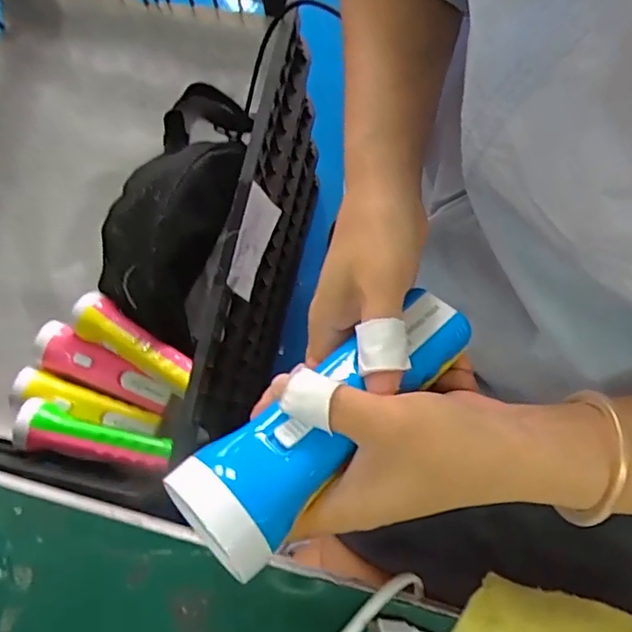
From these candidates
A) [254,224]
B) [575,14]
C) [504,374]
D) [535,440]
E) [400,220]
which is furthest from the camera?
[254,224]

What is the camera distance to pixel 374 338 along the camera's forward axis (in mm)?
245

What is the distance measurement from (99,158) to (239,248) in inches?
11.22

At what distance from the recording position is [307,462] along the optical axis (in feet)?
0.759

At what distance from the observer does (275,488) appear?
0.735 ft

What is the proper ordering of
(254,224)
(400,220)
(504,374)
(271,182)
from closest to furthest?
(400,220) → (504,374) → (254,224) → (271,182)

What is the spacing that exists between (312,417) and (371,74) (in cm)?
19.2

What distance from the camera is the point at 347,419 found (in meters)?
0.225

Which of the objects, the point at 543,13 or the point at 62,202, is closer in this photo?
the point at 543,13

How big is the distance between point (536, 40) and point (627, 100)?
1.73 inches

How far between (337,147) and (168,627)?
2.900ft

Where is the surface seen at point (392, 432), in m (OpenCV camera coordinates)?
(0.031, 0.047, 0.223)

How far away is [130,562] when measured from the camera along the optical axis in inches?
11.19

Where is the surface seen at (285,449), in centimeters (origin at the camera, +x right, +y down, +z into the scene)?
(-1.3, 5.6, 23.2)

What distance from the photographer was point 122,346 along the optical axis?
0.600 metres

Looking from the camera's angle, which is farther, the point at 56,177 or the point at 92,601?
the point at 56,177

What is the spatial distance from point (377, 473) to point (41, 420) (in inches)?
17.60

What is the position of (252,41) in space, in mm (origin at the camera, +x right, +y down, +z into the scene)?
(-83, -358, 719)

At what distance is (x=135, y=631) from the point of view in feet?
0.905

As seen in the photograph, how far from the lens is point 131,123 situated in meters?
0.710

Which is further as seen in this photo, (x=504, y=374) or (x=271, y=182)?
(x=271, y=182)

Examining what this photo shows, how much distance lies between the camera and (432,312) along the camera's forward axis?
0.280 meters

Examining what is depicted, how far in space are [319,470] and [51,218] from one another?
23.45 inches
